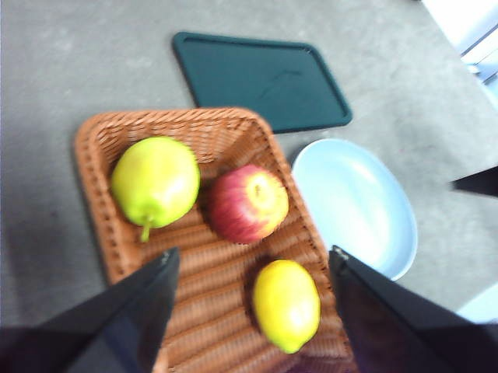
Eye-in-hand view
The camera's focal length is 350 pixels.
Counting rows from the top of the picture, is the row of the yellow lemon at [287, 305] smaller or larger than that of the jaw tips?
larger

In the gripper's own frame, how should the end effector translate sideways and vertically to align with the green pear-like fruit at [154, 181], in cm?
left by 7.9, then down by 2.1

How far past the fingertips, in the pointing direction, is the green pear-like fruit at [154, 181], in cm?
14.6

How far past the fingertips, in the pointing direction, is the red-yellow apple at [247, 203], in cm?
17.2

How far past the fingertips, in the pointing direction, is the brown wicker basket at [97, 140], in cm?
17.5

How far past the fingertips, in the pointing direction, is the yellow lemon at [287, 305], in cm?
13.0

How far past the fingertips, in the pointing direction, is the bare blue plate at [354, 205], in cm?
33.5

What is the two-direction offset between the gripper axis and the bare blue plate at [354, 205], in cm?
right by 13.8, then down by 12.4

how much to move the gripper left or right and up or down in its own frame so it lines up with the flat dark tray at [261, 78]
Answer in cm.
right by 0.9, then up by 4.0

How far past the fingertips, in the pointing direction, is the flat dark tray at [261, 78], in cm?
42.5

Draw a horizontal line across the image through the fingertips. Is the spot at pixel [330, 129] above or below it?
above

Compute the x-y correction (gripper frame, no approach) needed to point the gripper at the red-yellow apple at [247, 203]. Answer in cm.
left by 0.6, then down by 5.1

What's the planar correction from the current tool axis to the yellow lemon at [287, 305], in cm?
right by 2.7, then down by 12.7

